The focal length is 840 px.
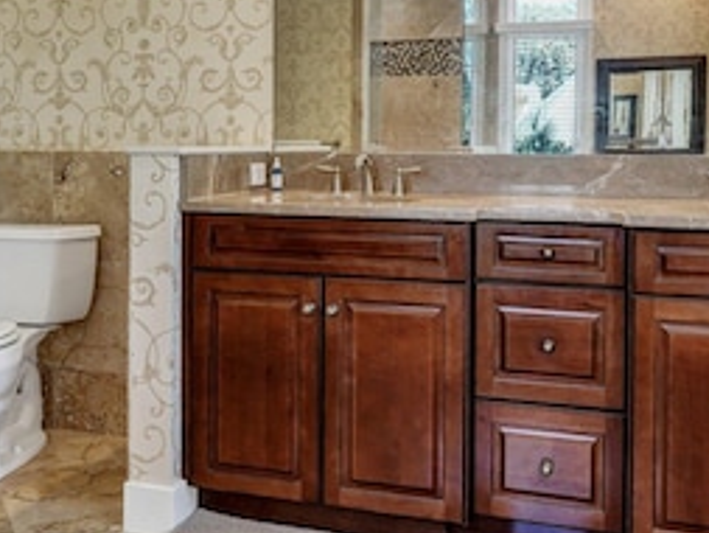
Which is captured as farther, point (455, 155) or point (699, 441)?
point (455, 155)

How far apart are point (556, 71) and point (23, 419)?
2123 mm

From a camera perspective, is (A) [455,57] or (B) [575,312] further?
(A) [455,57]

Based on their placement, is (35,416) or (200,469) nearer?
(200,469)

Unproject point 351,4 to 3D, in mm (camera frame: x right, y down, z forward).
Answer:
(-12, -884, 2721)

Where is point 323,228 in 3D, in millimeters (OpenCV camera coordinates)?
(-86, -109, 2233)

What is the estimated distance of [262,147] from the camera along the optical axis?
2819 mm

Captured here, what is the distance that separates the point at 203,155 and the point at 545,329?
3.47 ft

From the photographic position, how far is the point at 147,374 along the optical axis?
2.39m

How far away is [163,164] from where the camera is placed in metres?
2.28

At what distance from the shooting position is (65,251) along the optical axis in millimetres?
2881

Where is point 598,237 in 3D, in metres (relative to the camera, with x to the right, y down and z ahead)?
(0.59, -0.08, 2.07)

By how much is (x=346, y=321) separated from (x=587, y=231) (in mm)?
654

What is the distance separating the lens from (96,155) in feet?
9.89

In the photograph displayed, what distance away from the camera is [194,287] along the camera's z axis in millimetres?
2348

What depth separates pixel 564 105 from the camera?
256 cm

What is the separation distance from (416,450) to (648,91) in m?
1.25

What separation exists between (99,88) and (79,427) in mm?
1266

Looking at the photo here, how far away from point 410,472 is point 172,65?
1593 millimetres

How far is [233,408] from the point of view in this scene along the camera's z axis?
2359mm

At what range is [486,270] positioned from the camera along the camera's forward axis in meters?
2.16
